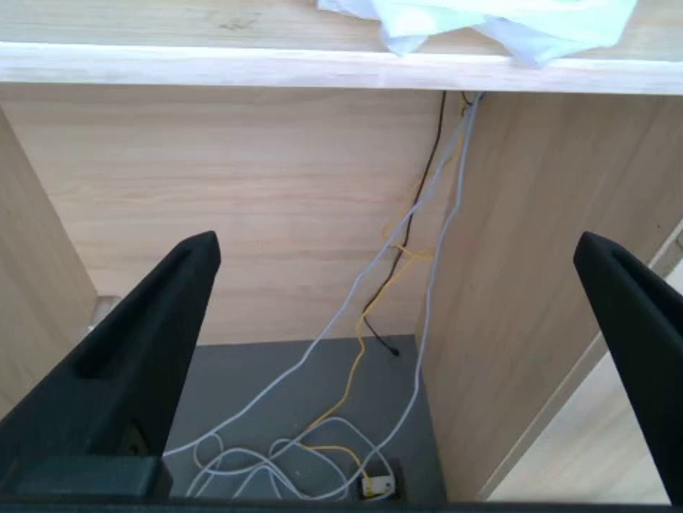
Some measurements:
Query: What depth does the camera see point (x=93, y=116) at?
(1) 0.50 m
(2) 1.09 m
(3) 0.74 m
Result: (3) 0.74 m
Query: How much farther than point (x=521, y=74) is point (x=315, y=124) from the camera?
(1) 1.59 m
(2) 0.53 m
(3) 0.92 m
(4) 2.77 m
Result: (2) 0.53 m
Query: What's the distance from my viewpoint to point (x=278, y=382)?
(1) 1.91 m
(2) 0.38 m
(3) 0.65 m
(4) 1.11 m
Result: (4) 1.11 m
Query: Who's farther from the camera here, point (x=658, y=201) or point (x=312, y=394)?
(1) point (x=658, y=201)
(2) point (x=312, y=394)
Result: (2) point (x=312, y=394)
